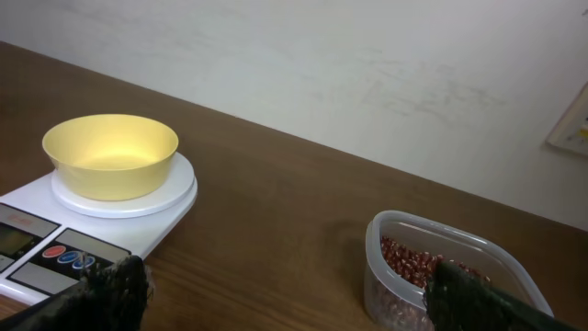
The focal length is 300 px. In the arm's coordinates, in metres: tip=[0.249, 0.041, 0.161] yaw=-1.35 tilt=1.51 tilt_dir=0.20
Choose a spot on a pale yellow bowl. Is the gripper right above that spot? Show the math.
Pale yellow bowl: at (111, 151)
Where the gripper would land: below the image
Gap right in the image ≈ -0.191 m
Gap up in the image ≈ 0.250 m
Image right, in the arm's axes = (cos(yaw), sin(yaw)) = (cos(-1.35), sin(-1.35)) = (0.219, -0.976)
Image up, in the arm's axes = (-sin(yaw), cos(yaw)) = (0.976, 0.219)
Move = gap right × image right + gap up × image up = -0.191 × (0.219, -0.976) + 0.250 × (0.976, 0.219) = (0.202, 0.241) m
New position = tip + move = (0.249, 0.041) + (0.202, 0.241) = (0.451, 0.282) m
Length of the move = √(0.202² + 0.241²) = 0.314 m
Lined up (within 0.02 m)? 0.314 ≥ 0.02, so no
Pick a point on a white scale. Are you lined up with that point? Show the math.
White scale: at (58, 224)
Where the gripper would land: below the image
Gap right in the image ≈ -0.186 m
Gap up in the image ≈ 0.146 m
Image right, in the arm's axes = (cos(yaw), sin(yaw)) = (cos(-1.35), sin(-1.35)) = (0.219, -0.976)
Image up, in the arm's axes = (-sin(yaw), cos(yaw)) = (0.976, 0.219)
Move = gap right × image right + gap up × image up = -0.186 × (0.219, -0.976) + 0.146 × (0.976, 0.219) = (0.102, 0.214) m
New position = tip + move = (0.249, 0.041) + (0.102, 0.214) = (0.351, 0.255) m
Length of the move = √(0.102² + 0.214²) = 0.237 m
Lined up (within 0.02 m)? 0.237 ≥ 0.02, so no
